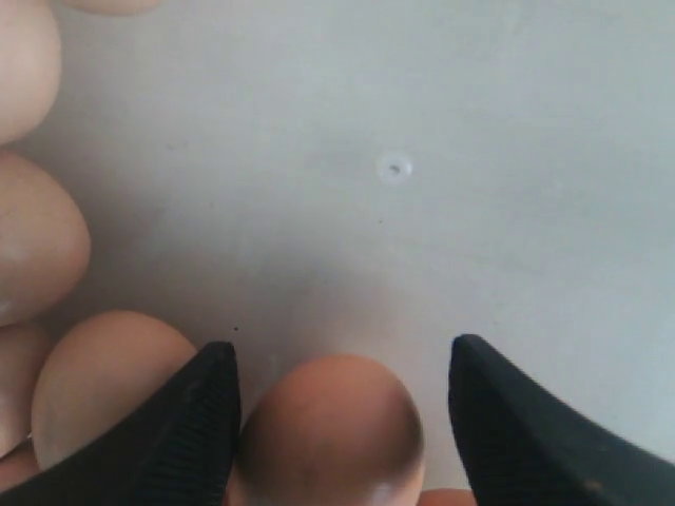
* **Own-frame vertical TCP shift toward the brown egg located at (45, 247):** up
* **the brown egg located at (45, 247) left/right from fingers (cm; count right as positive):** -6.2
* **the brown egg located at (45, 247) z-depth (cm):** 10.9
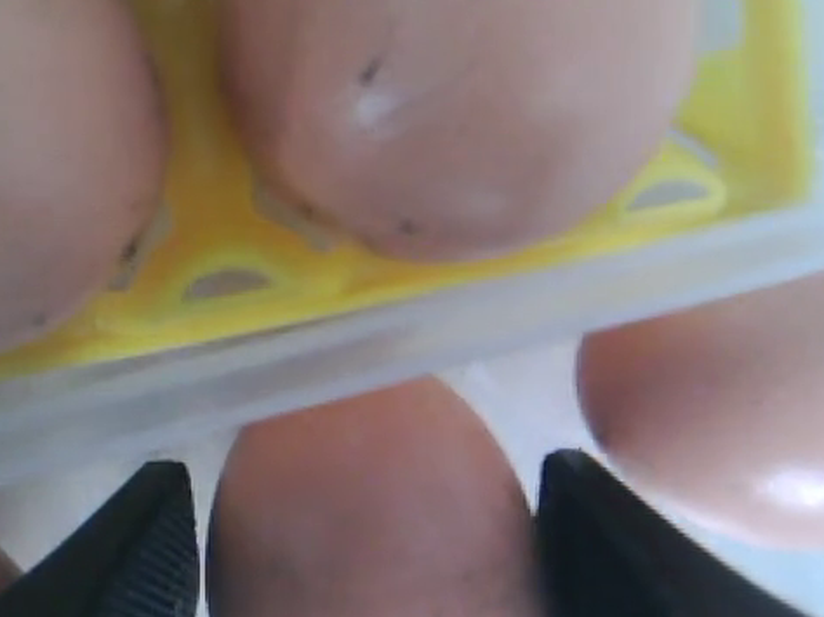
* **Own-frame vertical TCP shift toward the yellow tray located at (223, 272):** up
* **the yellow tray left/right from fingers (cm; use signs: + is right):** -1.5
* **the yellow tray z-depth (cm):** 8.9
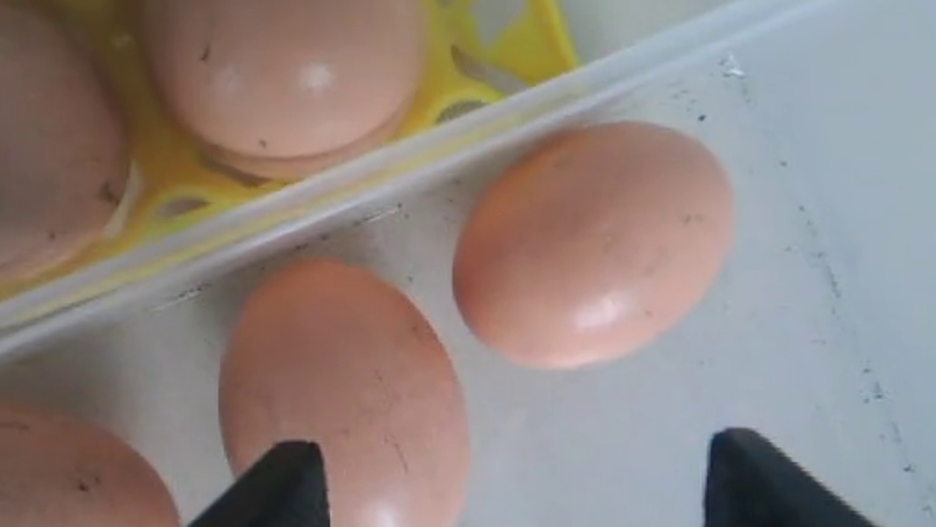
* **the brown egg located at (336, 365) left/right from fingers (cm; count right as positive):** -2.9
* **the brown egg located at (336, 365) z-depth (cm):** 14.8
